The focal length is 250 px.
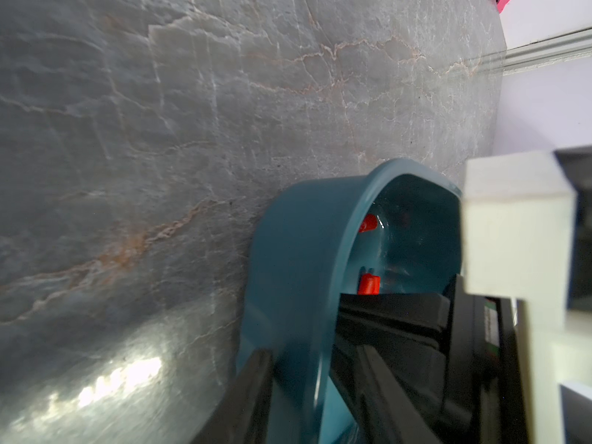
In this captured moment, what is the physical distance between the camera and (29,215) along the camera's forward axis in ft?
0.259

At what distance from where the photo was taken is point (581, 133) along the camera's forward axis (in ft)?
1.581

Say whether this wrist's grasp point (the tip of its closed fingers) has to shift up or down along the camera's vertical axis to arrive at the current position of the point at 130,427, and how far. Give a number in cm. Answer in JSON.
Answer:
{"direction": "down", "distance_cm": 2.9}

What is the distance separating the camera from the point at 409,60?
0.222 metres

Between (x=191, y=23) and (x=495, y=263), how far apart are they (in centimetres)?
13.1

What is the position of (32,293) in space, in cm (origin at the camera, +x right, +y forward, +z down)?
(-8.1, 8.2, 2.1)

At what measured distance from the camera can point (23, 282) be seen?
3.15 inches

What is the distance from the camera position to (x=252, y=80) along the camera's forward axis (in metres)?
0.121

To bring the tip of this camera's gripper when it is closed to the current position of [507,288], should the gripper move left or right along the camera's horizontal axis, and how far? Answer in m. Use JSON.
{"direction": "right", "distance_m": 0.050}

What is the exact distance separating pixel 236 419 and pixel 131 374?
0.064 metres

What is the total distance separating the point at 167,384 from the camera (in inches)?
4.44

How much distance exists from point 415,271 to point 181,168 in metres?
0.178

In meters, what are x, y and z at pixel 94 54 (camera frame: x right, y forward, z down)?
(-0.065, 0.083, -0.051)

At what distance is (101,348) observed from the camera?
95 mm

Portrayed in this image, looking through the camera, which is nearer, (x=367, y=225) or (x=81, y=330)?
(x=81, y=330)

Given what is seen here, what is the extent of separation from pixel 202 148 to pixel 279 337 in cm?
8.0

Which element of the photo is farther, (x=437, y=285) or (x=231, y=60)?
(x=437, y=285)

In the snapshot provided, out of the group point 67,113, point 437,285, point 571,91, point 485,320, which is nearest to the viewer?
point 67,113

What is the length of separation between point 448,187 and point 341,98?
0.086m

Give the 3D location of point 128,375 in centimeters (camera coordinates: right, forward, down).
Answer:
(-6.5, 10.2, 5.6)

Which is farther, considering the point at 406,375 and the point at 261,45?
the point at 261,45

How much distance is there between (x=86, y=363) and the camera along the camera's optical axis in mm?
93

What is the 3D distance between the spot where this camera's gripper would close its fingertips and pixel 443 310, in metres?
0.060

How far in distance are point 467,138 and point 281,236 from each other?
16.05 inches

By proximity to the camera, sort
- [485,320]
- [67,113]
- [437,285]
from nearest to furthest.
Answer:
1. [67,113]
2. [485,320]
3. [437,285]

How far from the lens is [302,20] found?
136 mm

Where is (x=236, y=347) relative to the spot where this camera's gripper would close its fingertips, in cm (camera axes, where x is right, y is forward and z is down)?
(-3.6, 3.9, 1.3)
